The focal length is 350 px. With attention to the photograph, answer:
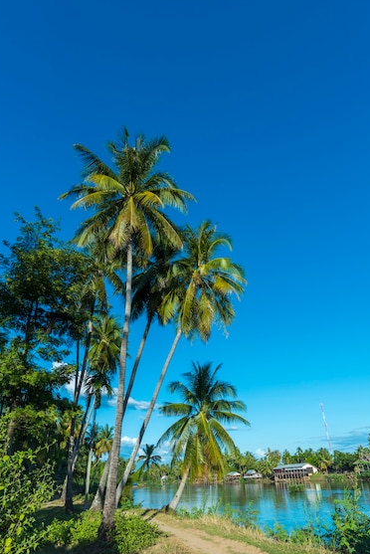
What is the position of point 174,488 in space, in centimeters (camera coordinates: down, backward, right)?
(4650, -7636, -229)

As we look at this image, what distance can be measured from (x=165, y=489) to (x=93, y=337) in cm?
6723

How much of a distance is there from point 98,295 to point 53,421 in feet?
29.1

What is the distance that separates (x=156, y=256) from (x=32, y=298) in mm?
7147

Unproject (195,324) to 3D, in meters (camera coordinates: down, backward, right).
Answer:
(2.33, -17.19, 0.51)

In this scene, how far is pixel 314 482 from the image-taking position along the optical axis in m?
70.9

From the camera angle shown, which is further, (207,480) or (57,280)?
(207,480)

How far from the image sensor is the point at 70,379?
1227 centimetres

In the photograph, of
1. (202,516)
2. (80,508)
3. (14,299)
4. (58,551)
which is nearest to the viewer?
(58,551)

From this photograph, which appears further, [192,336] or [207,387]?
[207,387]

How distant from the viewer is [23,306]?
11.9 meters

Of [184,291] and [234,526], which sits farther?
[184,291]

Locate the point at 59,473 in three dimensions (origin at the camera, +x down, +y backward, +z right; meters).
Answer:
(22.77, -40.56, -14.55)

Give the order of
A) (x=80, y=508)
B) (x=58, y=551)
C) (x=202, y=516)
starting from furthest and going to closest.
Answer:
(x=80, y=508), (x=202, y=516), (x=58, y=551)

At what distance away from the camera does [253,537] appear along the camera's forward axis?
11.7 m

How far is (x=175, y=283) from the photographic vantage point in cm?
1745

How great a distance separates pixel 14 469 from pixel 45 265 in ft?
31.2

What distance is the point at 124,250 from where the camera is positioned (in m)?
15.3

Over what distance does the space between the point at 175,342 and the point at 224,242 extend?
5.73 meters

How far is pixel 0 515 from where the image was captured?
2896 millimetres

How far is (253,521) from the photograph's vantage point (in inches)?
578

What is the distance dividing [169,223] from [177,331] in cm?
511

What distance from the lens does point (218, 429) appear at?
19.2m
